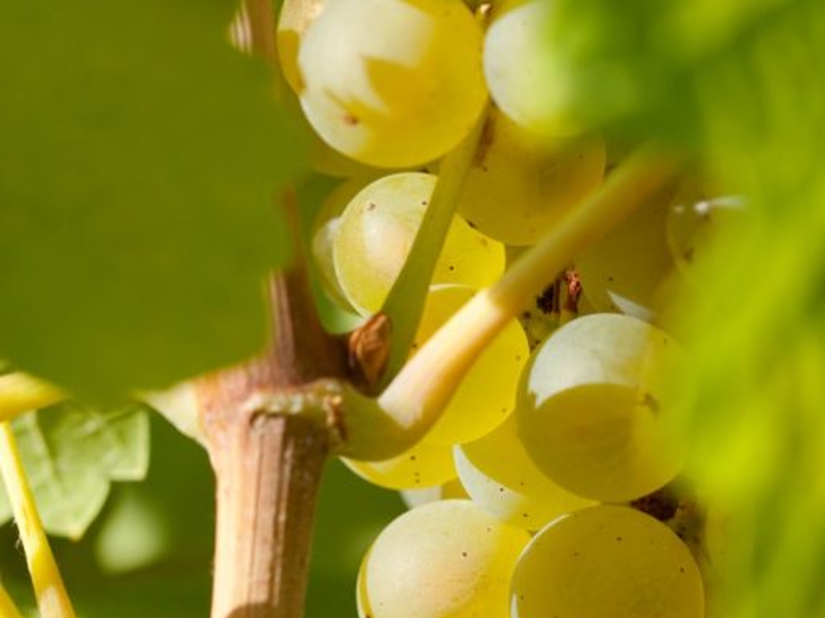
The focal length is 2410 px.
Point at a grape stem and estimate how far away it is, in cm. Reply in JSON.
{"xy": [461, 332], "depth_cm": 19.2}
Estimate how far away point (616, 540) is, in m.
0.211
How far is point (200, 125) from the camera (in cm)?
16.8
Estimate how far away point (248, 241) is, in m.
0.170
